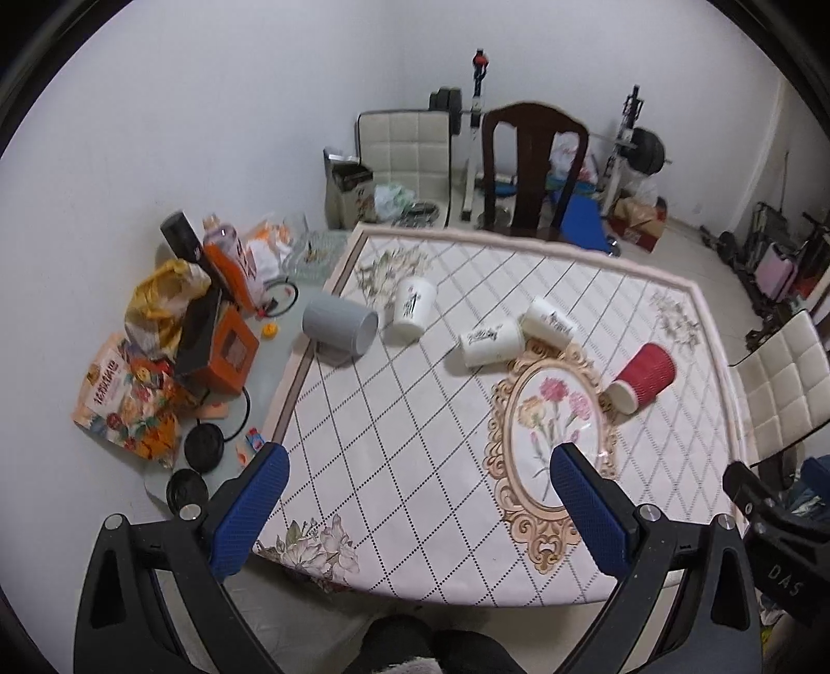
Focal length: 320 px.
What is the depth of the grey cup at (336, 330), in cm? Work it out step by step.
Actual size ≈ 8.2 cm
Endpoints: (329, 347), (350, 301)
Size in the image = sqrt((350 - 329)^2 + (347 - 301)^2) = 51 px
Distance from the camera = focal length * actual size / size in the image = 320 * 8.2 / 51 = 51.5 cm
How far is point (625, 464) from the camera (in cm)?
40.2
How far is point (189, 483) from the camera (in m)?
0.403
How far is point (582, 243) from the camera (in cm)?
145.4
